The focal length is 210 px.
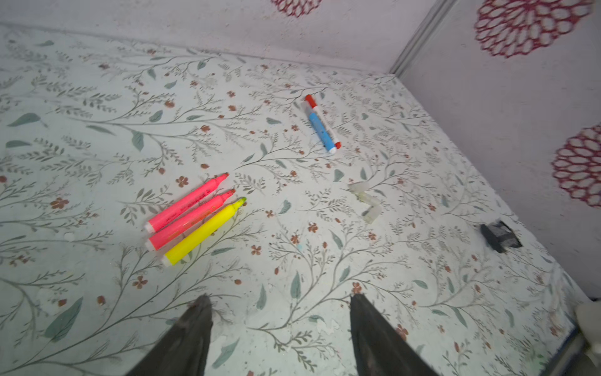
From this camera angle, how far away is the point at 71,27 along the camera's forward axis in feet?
1.316

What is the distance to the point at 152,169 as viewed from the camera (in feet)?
0.954

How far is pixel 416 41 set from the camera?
27.07 inches

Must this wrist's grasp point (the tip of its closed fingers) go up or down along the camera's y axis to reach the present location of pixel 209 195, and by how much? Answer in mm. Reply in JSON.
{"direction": "up", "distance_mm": 39}

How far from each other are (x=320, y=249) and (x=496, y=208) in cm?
48.6

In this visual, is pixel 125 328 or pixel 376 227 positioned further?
pixel 376 227

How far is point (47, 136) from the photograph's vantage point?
27.1 centimetres

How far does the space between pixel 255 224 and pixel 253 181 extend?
67 millimetres

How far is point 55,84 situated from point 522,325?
81.1 cm

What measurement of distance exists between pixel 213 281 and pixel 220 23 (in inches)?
20.41

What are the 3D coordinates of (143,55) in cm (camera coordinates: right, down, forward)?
(-26.6, -23.3, 40.4)

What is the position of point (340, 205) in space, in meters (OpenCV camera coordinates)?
(0.098, 0.030, 0.357)

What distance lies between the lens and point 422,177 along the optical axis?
469 millimetres

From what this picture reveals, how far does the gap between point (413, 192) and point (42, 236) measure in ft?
1.845

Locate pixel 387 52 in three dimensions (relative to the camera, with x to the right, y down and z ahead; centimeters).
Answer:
(34.9, -41.8, 70.3)

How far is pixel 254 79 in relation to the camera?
0.473 m

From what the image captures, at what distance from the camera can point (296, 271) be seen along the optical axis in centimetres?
27.6

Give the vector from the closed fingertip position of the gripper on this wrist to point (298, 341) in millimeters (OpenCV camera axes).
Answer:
(18, 112, 142)

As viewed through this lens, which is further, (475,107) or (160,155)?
(475,107)

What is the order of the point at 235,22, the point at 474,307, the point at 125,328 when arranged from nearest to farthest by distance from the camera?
the point at 125,328
the point at 474,307
the point at 235,22

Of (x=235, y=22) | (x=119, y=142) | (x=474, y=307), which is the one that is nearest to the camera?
(x=119, y=142)

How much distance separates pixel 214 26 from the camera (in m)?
0.485

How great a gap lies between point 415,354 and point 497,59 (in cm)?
79.1

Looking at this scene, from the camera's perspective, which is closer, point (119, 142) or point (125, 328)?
point (125, 328)

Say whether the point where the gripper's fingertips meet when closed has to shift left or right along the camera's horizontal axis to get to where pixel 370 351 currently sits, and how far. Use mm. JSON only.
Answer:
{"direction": "right", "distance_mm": 34}

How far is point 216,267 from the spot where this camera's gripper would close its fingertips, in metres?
0.180

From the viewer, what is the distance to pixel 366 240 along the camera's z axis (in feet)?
1.099
